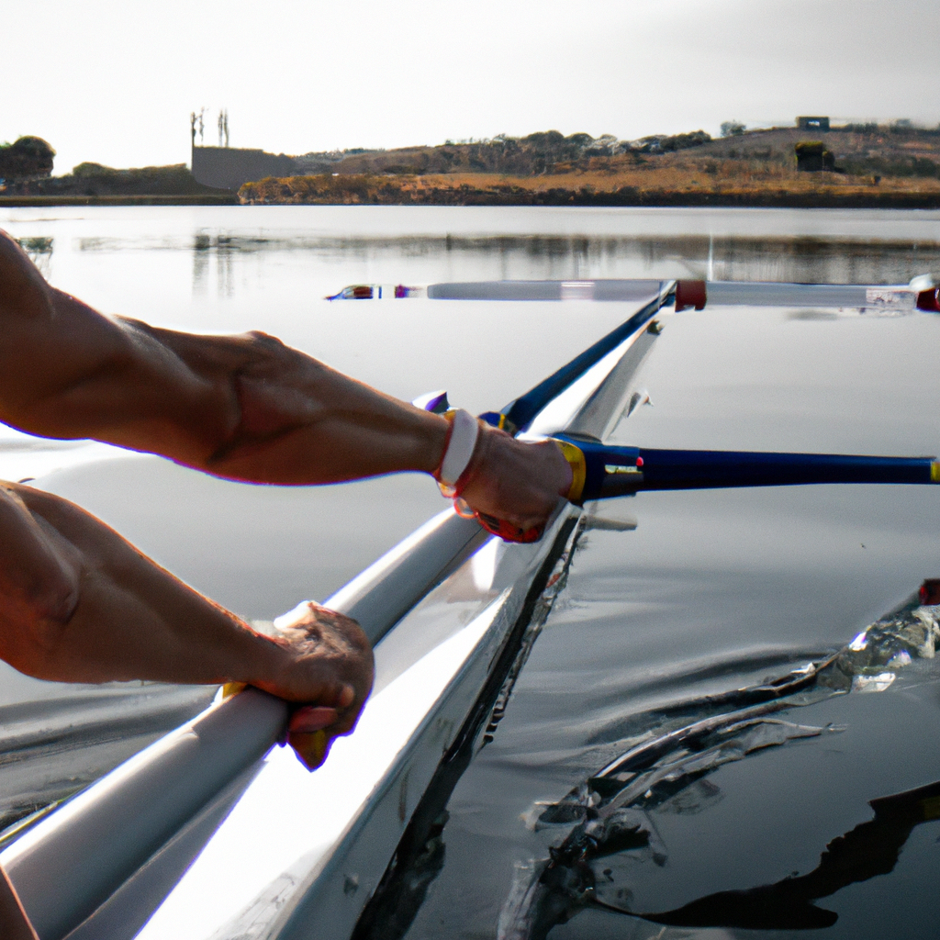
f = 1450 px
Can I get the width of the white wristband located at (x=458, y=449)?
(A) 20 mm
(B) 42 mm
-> A
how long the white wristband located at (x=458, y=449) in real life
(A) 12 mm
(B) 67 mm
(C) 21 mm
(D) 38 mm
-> B
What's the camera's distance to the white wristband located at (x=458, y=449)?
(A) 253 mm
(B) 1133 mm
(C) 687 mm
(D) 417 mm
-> B
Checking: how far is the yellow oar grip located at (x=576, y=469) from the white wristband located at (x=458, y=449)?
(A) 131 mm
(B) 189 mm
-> A
